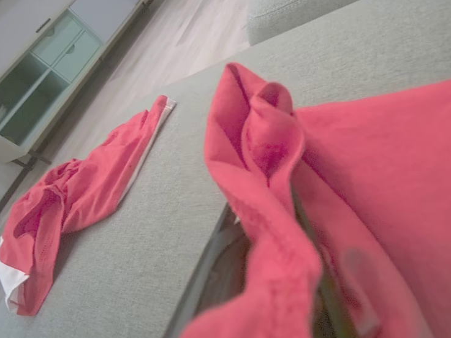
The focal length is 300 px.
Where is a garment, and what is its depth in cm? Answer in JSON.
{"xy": [78, 192], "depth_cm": 32.2}
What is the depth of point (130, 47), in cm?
245.9
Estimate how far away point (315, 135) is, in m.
0.143
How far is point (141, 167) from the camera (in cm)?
32.0
